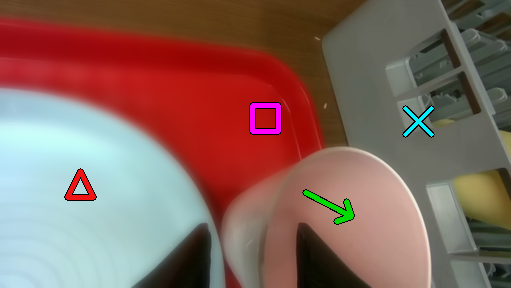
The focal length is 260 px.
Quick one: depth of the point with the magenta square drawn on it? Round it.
20 centimetres
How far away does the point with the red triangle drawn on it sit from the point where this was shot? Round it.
13 centimetres
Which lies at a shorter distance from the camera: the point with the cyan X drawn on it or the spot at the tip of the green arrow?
The spot at the tip of the green arrow
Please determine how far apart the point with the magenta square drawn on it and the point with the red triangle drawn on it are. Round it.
13 centimetres
